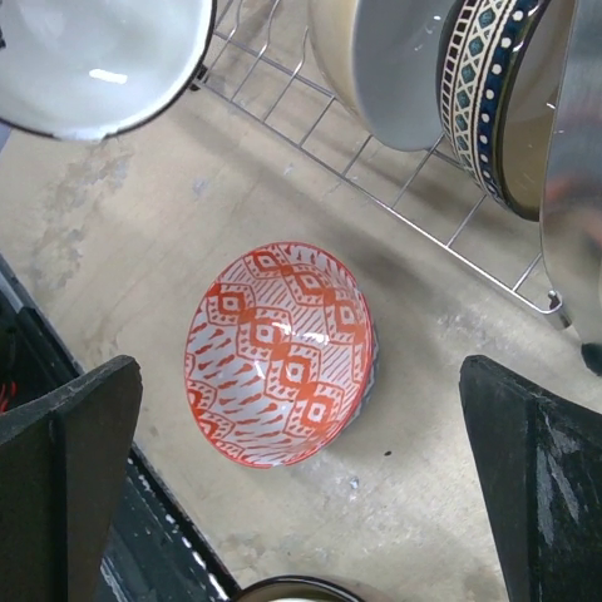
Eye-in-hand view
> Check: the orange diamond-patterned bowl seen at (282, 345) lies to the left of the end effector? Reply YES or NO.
YES
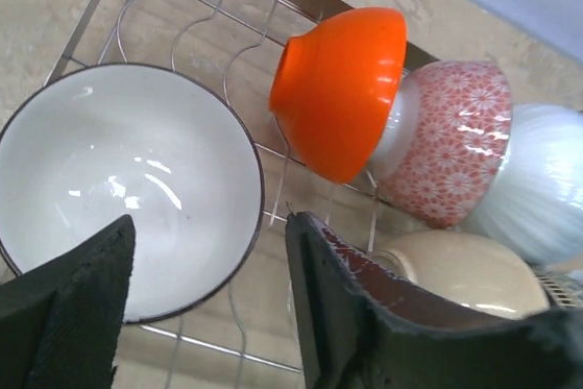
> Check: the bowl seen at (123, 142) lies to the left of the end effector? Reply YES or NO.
YES
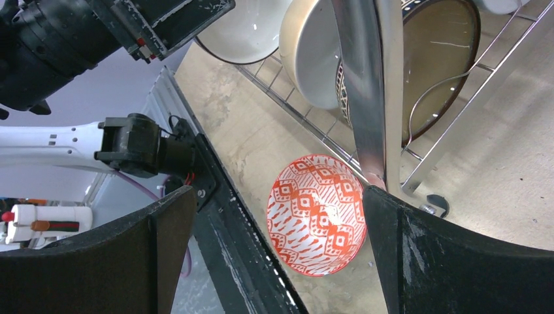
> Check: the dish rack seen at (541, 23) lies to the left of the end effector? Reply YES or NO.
NO
